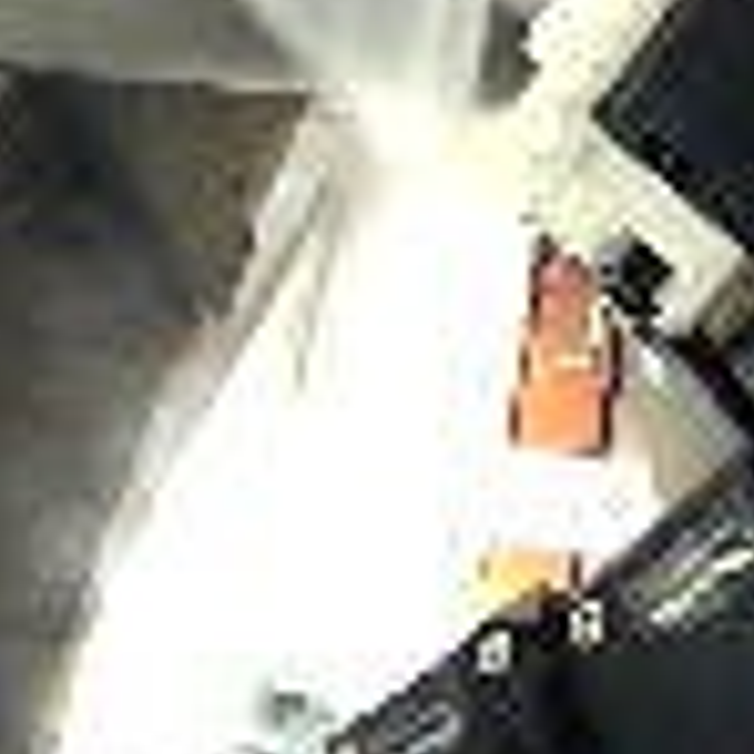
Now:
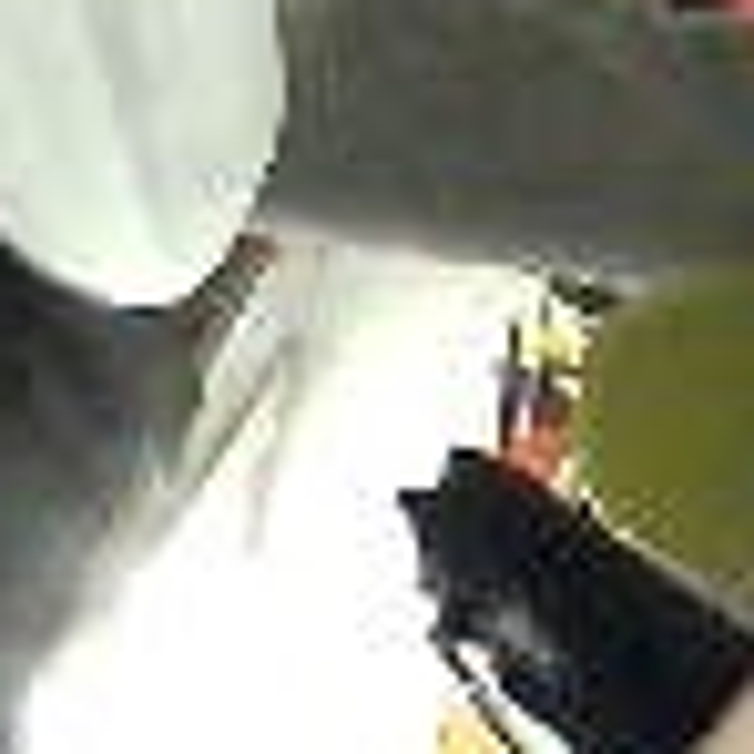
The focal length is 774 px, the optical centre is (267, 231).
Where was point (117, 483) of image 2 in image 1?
[175, 333]
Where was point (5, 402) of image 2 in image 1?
[70, 262]
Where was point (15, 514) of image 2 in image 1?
[85, 366]
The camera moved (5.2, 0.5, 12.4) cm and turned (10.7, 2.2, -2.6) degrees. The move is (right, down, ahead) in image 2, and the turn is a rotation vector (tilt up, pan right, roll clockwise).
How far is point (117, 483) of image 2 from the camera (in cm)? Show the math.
Same point in image 1: (175, 333)
Lens distortion: too large to triangulate
Estimated depth ~ 289.4 cm
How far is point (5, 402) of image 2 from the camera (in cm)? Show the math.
Same point in image 1: (70, 262)
Lens distortion: too large to triangulate
Estimated depth ~ 226.6 cm
